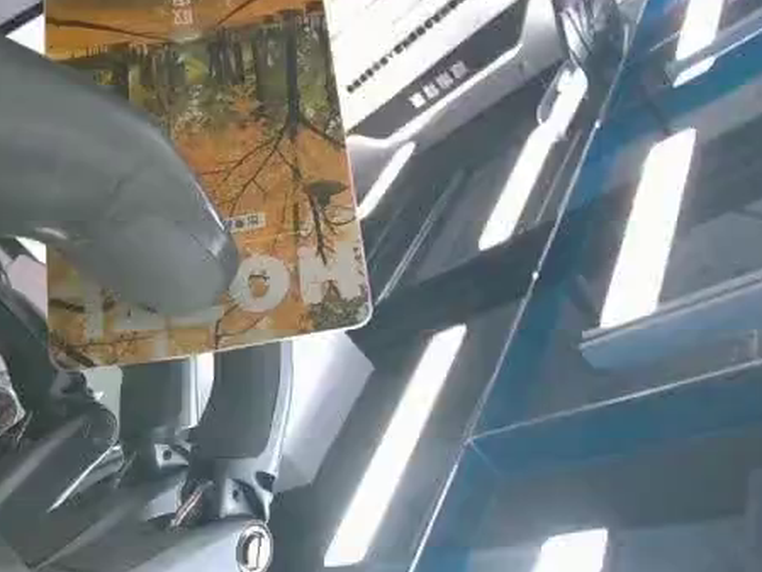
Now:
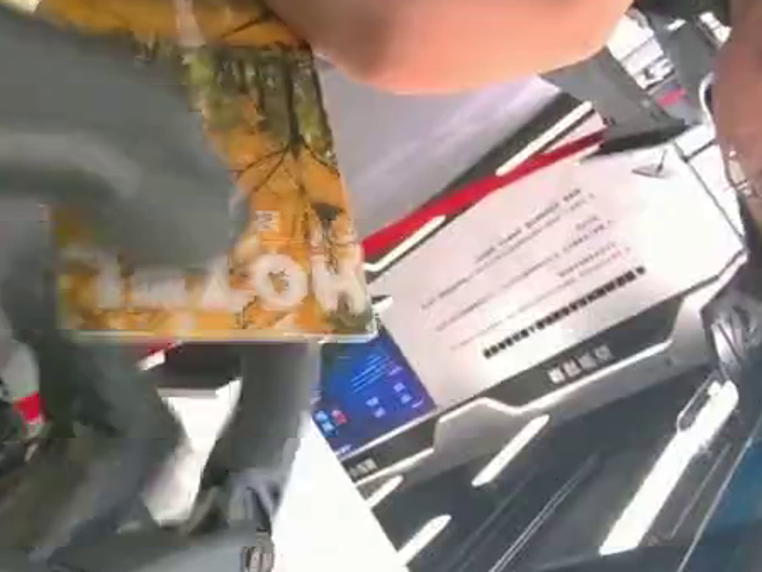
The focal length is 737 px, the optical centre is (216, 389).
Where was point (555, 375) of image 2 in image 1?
[417, 100]
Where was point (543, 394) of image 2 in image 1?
[408, 121]
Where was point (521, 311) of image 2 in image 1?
[379, 37]
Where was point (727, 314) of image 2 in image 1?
[574, 0]
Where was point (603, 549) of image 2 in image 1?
[481, 245]
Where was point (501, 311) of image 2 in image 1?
[360, 40]
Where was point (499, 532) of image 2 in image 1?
[386, 254]
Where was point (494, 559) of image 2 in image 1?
[386, 279]
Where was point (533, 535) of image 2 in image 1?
[417, 250]
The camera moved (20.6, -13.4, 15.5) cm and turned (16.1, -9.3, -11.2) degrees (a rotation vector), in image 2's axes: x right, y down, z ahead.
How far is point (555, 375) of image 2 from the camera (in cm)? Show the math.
Same point in image 1: (417, 100)
Lens distortion: small
With the camera's turn undone = (417, 100) rotated by (-16.1, 9.3, 11.2) degrees = (569, 364)
Disparity in x = 569 - 555 = 14 px
Pixels from centre = 569 - 216 = 353 px
Depth = (focal length · move right - pixels from centre · move ahead) / disparity = (737 · 20.6 - 353 · 15.5) / 14 = (15182.2 - 5471.5) / 14 = 9710.7 / 14 = 693.6 cm
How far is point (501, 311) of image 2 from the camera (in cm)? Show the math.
Same point in image 1: (360, 40)
Lens distortion: small
With the camera's turn undone = (360, 40) rotated by (-16.1, 9.3, 11.2) degrees = (516, 301)
Disparity in x = 516 - 501 = 15 px
Pixels from centre = 516 - 216 = 300 px
Depth = (focal length · move right - pixels from centre · move ahead) / disparity = (737 · 20.6 - 300 · 15.5) / 15 = (15182.2 - 4650) / 15 = 10532.2 / 15 = 702.1 cm
